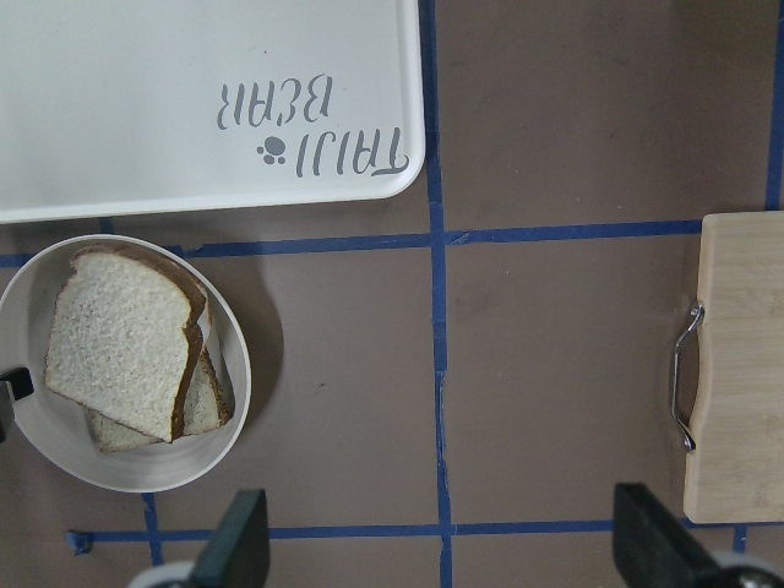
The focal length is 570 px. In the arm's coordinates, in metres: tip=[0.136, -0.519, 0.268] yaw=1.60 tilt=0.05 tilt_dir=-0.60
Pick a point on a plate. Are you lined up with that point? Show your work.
Plate: at (53, 422)
Spot straight below the gripper: (424, 319)
Error right in the picture ≈ -0.290 m
Error up in the picture ≈ -0.076 m
Picture right, in the arm's axes = (cos(yaw), sin(yaw)) = (cos(1.60), sin(1.60)) = (-0.029, 1.000)
Picture up, in the arm's axes = (-sin(yaw), cos(yaw)) = (-1.000, -0.029)
Move = error right × picture right + error up × picture up = -0.290 × (-0.029, 1.000) + (-0.076) × (-1.000, -0.029) = (0.084, -0.288) m
Goal = tip + move = (0.136, -0.519) + (0.084, -0.288) = (0.220, -0.807) m
Distance to move = √(0.084² + (-0.288)²) = 0.300 m
Lined up (within 0.02 m)? 0.300 ≥ 0.02, so no
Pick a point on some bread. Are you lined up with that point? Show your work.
Bread: at (126, 342)
Spot straight below the gripper: (424, 319)
Error right in the picture ≈ -0.210 m
Error up in the picture ≈ -0.006 m
Picture right, in the arm's axes = (cos(yaw), sin(yaw)) = (cos(1.60), sin(1.60)) = (-0.029, 1.000)
Picture up, in the arm's axes = (-sin(yaw), cos(yaw)) = (-1.000, -0.029)
Move = error right × picture right + error up × picture up = -0.210 × (-0.029, 1.000) + (-0.006) × (-1.000, -0.029) = (0.012, -0.210) m
Goal = tip + move = (0.136, -0.519) + (0.012, -0.210) = (0.148, -0.729) m
Distance to move = √(0.012² + (-0.210)²) = 0.210 m
Lined up (within 0.02 m)? 0.210 ≥ 0.02, so no
